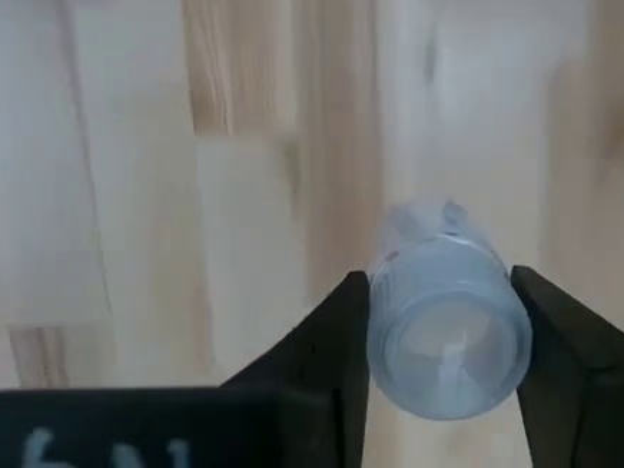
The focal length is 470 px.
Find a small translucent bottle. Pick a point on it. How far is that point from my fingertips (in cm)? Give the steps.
Where the fingertips would meet: pixel (425, 291), depth ≈ 10.9 cm
Small translucent bottle: pixel (451, 327), depth ≈ 8.3 cm
Forward = object depth - fingertip depth = 8.3 - 10.9 = -2.6 cm
Right of the fingertips ≈ 0.2 cm
Down from the fingertips ≈ 0.2 cm
Straight-line distance = √(forward² + right² + down²) = √((-2.6)² + 0.2² + 0.2²) = 2.6 cm
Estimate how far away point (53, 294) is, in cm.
20.9
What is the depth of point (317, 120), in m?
0.21
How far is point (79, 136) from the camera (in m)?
0.20
